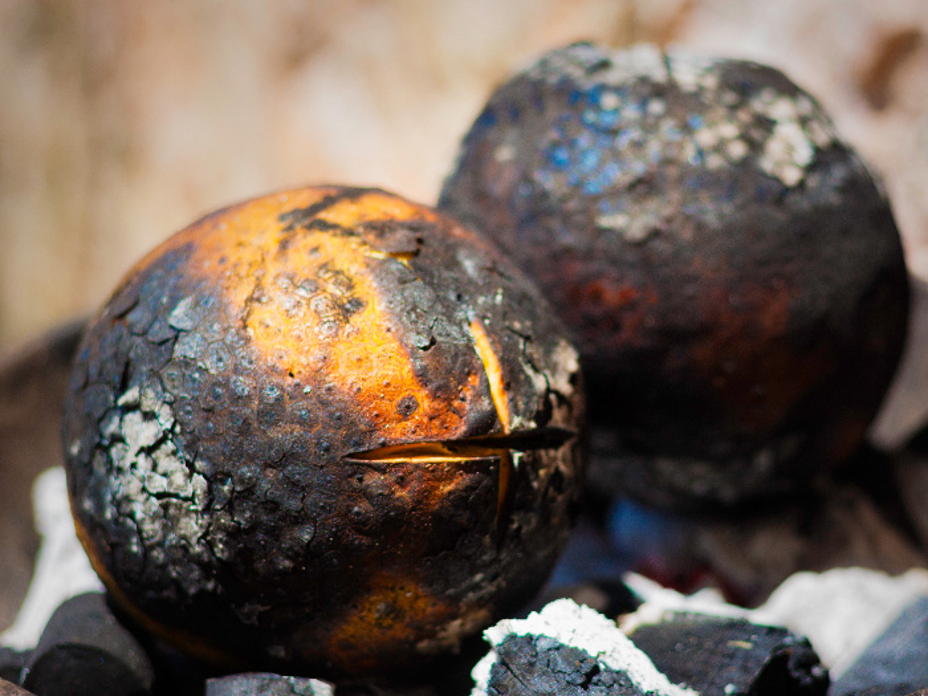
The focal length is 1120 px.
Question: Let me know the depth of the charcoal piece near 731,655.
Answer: approx. 17.3 cm

